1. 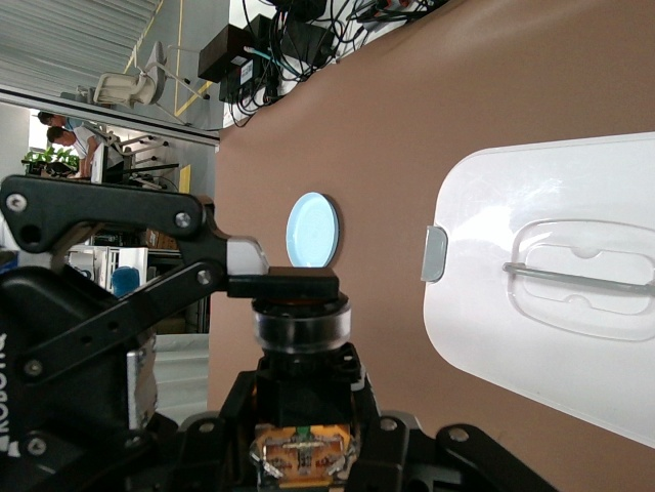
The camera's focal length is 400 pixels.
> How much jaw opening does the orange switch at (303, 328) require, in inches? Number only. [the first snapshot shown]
0.6
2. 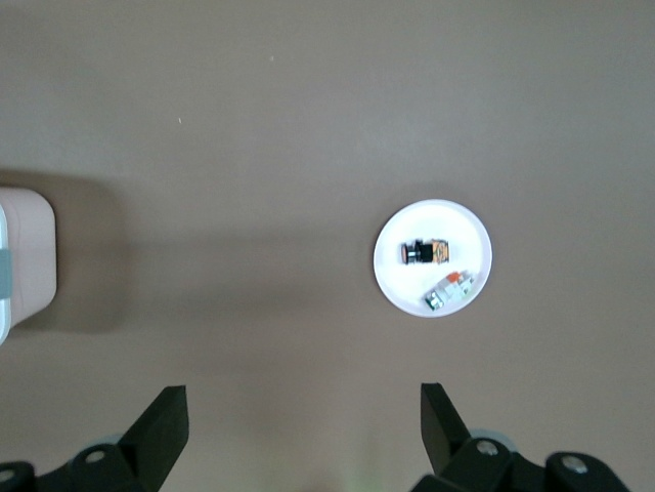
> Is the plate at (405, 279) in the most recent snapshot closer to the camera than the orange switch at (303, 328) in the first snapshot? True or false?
False
